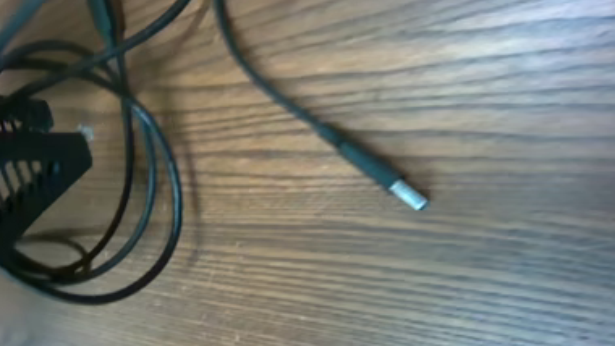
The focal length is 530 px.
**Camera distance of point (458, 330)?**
approximately 8.1 inches

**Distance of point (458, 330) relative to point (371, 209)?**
approximately 2.2 inches

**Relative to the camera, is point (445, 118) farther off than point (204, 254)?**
nope

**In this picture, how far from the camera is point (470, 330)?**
approximately 8.0 inches

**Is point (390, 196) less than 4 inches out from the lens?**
nope

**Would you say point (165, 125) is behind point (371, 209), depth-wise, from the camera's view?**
yep

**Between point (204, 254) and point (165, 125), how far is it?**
approximately 2.7 inches

